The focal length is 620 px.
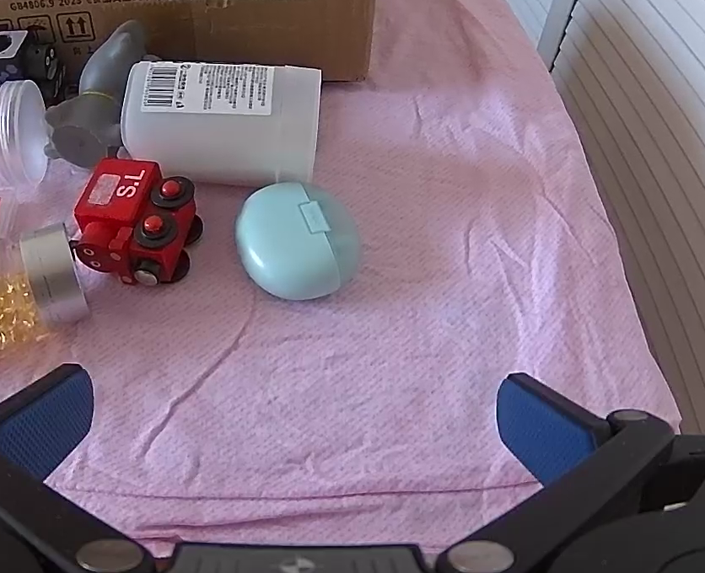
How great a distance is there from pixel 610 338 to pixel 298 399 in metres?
0.14

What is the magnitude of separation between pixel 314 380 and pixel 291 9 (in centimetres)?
18.9

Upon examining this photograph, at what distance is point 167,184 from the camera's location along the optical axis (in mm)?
252

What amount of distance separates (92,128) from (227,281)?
0.10 metres

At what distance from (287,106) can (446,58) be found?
0.578ft

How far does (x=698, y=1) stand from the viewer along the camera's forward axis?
443 millimetres

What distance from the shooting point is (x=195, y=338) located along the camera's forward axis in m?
0.25

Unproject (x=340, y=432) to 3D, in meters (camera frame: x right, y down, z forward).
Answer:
(-0.004, 0.054, 0.229)

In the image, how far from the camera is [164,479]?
0.687 feet

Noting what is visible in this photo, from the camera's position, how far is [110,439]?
21.6 cm

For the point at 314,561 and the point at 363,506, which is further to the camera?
the point at 363,506

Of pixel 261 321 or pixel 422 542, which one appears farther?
pixel 261 321

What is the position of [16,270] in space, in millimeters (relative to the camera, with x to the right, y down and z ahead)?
(-123, -4, 208)

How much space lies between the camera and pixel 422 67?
371mm

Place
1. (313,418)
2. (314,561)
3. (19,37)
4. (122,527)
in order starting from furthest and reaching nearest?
(19,37)
(313,418)
(122,527)
(314,561)

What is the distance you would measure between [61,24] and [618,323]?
32.1cm

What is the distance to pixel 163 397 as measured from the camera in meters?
0.23

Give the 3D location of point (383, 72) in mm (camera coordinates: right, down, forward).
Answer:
(20, -128, 364)

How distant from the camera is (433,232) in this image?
0.958ft

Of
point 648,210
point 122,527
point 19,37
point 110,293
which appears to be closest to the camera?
point 122,527

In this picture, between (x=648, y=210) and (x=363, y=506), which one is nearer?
(x=363, y=506)

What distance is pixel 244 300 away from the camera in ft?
0.85

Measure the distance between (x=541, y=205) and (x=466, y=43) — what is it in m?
0.15
